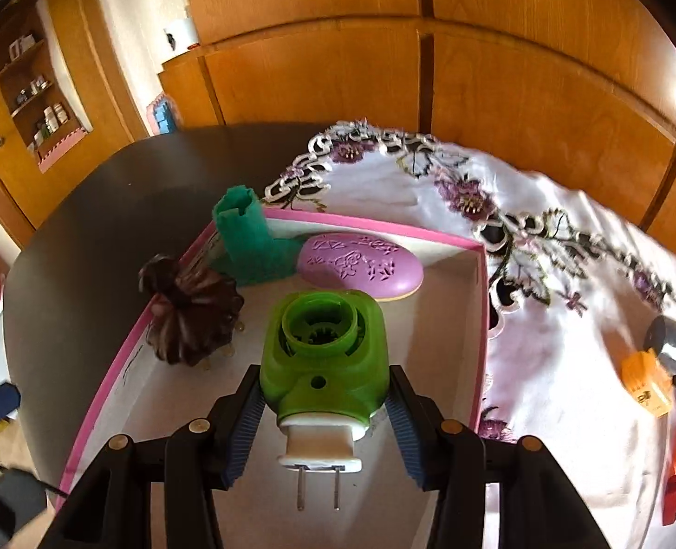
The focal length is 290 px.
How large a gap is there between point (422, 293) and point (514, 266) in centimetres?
8.3

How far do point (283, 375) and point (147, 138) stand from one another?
0.755m

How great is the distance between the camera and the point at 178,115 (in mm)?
544

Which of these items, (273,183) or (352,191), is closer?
(352,191)

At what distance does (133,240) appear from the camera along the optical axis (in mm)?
257

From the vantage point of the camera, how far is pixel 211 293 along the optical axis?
0.143m

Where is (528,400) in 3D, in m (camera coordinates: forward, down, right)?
(0.123, 0.068, 0.109)

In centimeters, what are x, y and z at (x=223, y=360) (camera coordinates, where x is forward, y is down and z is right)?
(15.4, 5.1, -6.8)

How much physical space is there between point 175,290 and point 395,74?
0.363 m

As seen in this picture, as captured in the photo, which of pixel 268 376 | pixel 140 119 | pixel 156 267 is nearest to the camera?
pixel 268 376

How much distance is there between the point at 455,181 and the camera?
250 mm

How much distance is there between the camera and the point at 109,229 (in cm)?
28.8

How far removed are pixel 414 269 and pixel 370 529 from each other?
0.138 metres

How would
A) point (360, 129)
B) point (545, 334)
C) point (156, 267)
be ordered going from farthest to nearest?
point (360, 129) → point (545, 334) → point (156, 267)

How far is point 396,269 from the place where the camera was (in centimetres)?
15.5

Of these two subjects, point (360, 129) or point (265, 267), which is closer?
point (265, 267)

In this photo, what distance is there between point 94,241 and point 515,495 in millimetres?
455

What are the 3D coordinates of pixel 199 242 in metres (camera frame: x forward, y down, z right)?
(0.187, -0.024, -0.099)

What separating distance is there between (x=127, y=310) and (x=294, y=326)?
185mm

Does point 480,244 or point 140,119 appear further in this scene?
point 140,119

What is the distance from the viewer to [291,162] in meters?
0.307

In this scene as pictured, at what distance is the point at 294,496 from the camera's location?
0.342 feet

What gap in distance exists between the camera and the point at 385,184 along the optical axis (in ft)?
0.820
